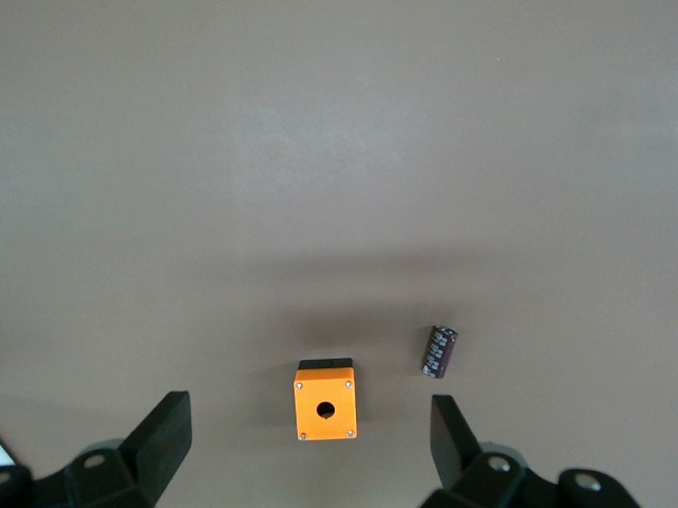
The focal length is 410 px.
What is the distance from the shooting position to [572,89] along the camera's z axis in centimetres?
49.1

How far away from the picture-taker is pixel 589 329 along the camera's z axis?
53.7 cm

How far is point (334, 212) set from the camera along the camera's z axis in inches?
20.23

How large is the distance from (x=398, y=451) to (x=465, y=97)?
47.3cm

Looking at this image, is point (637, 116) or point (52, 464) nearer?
point (637, 116)

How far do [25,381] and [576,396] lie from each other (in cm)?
74.5

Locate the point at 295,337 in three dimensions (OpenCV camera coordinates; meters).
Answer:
(-0.061, 0.107, 0.539)

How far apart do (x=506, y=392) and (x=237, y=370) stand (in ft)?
1.192

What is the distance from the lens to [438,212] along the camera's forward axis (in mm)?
514

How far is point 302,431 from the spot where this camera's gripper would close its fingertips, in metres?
0.363

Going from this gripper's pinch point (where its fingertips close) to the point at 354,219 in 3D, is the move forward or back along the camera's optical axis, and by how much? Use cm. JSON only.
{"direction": "forward", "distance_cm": 35.1}

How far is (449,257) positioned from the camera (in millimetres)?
523

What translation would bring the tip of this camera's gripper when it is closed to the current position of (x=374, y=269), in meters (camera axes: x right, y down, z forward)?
(0.053, -0.042, 0.361)

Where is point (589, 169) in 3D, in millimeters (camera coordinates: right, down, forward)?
(308, -107, 506)

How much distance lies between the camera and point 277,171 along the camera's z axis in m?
0.506

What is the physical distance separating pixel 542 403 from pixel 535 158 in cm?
32.8

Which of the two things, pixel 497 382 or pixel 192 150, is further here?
pixel 497 382

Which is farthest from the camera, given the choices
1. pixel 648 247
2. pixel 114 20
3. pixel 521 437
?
pixel 521 437

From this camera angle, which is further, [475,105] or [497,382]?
[497,382]

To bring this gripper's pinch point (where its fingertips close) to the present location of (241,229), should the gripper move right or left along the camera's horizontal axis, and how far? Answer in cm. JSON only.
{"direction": "left", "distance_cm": 11.6}

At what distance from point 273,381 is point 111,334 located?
8.77 inches

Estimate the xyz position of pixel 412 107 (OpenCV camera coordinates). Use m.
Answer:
(0.086, -0.179, 0.494)

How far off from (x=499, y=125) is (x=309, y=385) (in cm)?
38.9

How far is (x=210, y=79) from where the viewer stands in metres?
0.490

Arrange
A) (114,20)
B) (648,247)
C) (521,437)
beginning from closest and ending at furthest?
(114,20), (648,247), (521,437)

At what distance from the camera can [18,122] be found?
49.7 centimetres

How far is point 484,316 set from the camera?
535 mm
